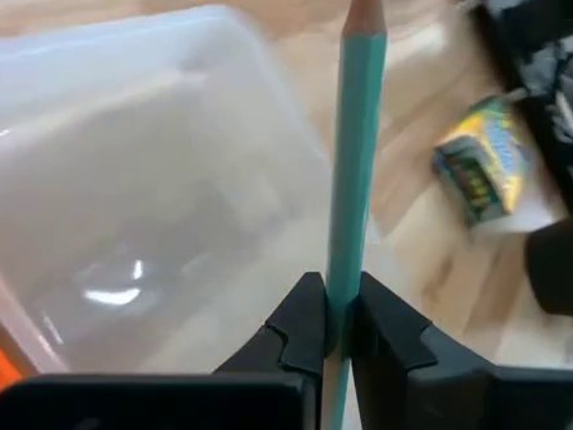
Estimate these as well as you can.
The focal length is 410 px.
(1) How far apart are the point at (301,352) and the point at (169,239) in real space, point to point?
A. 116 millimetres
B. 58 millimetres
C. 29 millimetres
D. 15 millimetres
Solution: A.
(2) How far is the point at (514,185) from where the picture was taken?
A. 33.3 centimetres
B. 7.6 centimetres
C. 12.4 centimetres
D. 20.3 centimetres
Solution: A.
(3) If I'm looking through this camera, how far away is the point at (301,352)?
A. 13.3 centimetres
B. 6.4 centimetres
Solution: B.
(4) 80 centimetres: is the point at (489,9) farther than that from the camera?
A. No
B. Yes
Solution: A.
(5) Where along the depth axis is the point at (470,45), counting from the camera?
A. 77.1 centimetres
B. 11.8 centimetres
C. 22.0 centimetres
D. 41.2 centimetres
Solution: D.
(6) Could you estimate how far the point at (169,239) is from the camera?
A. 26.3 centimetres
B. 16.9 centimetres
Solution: B.
